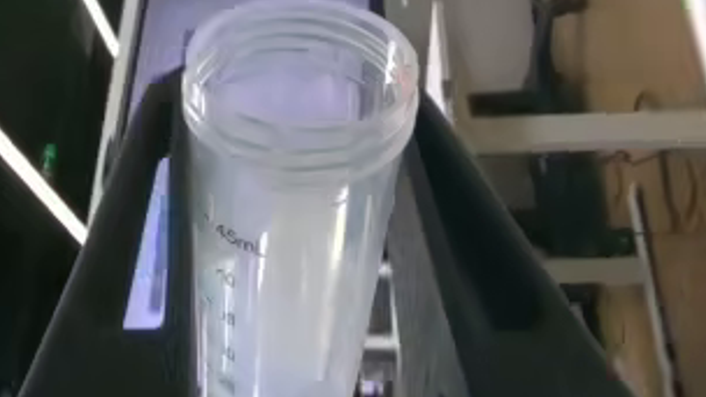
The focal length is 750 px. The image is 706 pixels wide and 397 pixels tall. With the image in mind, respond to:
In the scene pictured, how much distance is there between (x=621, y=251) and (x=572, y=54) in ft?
3.23

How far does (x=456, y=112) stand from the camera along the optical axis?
62.74 inches

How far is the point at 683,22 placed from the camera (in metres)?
2.21

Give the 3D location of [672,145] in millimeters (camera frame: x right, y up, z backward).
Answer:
(645, 116, -1669)

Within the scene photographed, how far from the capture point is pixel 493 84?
3613mm

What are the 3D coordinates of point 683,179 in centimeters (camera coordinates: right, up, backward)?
(91.1, 6.1, -229.1)

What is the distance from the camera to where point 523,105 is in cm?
330.0

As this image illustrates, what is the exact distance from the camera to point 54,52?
5.20 metres

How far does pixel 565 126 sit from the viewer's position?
1.67 m

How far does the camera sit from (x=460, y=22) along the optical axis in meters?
3.77

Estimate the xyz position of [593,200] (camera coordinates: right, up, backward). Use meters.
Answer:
(0.887, 0.001, -3.039)

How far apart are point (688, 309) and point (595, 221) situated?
2.155ft

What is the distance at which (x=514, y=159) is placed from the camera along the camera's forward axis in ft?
10.93

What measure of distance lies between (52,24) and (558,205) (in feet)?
12.68

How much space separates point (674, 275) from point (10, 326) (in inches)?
161.96

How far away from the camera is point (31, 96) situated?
16.379 ft
